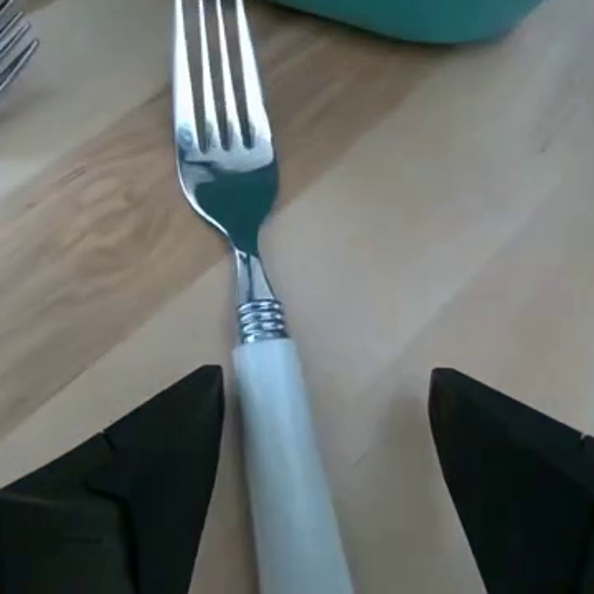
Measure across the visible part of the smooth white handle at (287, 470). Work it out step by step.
Real size ≈ 1.4 cm
Edges: (249, 478), (320, 464)
Size in the image = sqrt((320 - 249)^2 + (478 - 464)^2) = 72 px
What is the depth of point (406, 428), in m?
0.11
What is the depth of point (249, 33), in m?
0.14
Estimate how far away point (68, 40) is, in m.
0.14
